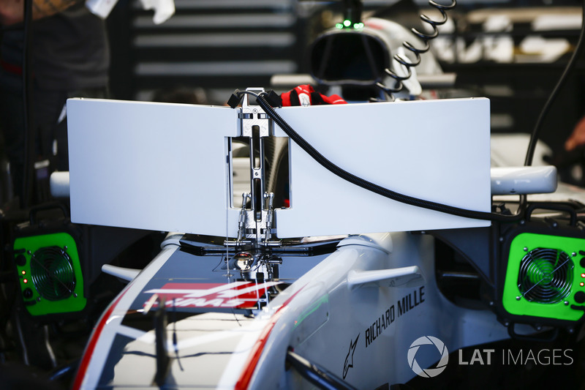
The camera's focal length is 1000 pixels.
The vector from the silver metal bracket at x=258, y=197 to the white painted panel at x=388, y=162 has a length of 0.4m.
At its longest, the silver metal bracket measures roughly 0.5m.
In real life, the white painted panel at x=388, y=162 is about 0.6m long.
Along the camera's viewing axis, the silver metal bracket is 2.9m out.
